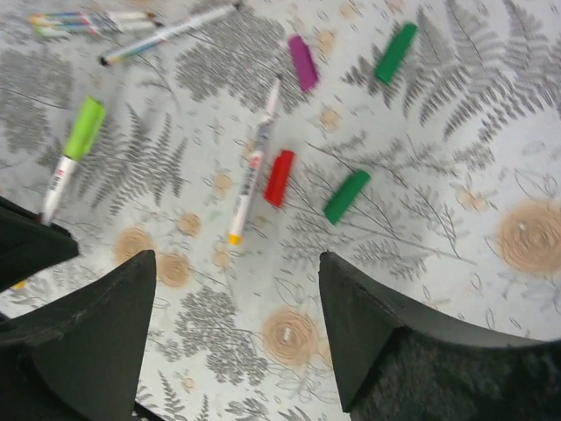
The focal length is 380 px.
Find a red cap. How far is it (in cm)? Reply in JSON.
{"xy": [283, 161], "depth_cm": 27.7}
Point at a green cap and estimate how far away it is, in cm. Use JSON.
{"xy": [355, 181], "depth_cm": 26.2}
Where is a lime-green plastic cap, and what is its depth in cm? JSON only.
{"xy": [81, 136], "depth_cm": 27.4}
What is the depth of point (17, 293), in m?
0.362
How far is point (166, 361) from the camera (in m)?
0.309
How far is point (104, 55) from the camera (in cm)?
33.4
